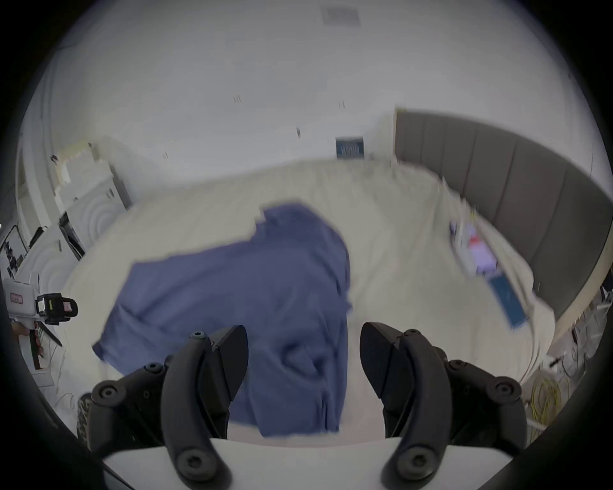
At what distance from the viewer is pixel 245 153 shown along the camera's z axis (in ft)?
3.349

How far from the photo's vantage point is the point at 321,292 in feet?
0.836

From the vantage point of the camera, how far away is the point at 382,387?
0.199 feet

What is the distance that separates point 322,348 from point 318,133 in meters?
1.112

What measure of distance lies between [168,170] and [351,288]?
57.89 inches

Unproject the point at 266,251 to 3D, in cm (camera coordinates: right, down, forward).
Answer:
(-7.7, 1.1, 34.0)

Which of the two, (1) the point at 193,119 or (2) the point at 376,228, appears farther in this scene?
(1) the point at 193,119

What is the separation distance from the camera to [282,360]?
0.187 m

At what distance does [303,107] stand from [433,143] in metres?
0.733

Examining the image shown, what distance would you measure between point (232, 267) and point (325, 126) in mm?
998

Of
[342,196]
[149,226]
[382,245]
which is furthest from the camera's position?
[149,226]

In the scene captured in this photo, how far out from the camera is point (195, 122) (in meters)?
0.847

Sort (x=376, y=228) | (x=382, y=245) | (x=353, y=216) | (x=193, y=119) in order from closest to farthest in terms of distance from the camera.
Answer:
(x=382, y=245) < (x=376, y=228) < (x=353, y=216) < (x=193, y=119)

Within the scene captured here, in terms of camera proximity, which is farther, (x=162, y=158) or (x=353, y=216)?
(x=162, y=158)

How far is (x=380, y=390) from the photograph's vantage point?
0.061 metres

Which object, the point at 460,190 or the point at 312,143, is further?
the point at 312,143

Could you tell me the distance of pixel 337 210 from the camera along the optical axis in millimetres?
505

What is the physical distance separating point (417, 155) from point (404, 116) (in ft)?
0.865

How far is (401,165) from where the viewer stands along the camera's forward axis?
0.732 metres

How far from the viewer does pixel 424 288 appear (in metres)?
0.285

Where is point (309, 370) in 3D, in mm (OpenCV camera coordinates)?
(3, 145, 179)

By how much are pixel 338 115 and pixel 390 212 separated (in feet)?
2.649

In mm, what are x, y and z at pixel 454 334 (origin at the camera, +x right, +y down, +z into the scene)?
(242, 146, 209)
